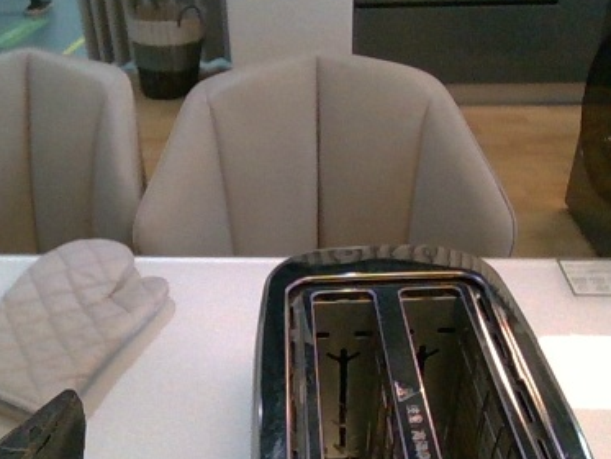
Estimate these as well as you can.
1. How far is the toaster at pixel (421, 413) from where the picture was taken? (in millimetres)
Roughly 310 mm.
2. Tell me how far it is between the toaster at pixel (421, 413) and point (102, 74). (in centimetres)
roughly 78.7 cm
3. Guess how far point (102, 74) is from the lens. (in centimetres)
Roughly 94.5 cm.
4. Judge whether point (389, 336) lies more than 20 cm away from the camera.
Yes.
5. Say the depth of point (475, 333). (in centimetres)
37.6 cm from the camera.
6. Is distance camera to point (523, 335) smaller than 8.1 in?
No.
